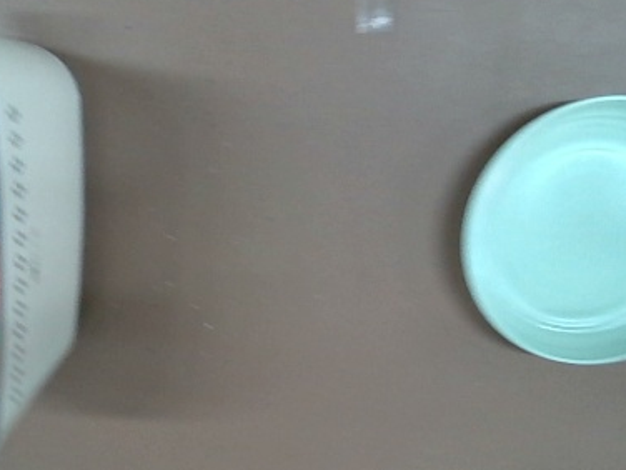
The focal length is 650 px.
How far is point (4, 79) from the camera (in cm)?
32.8
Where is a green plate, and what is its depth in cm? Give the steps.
Location: (603, 232)
Opposite edges: (603, 97), (603, 362)
Size in the image = 362 − 97 = 265 px
Physical size ≈ 20.0 cm
Depth = focal length × physical size / size in the image = 650 × 20.0 / 265 = 49.1 cm
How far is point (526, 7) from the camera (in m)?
0.454
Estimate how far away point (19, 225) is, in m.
0.342
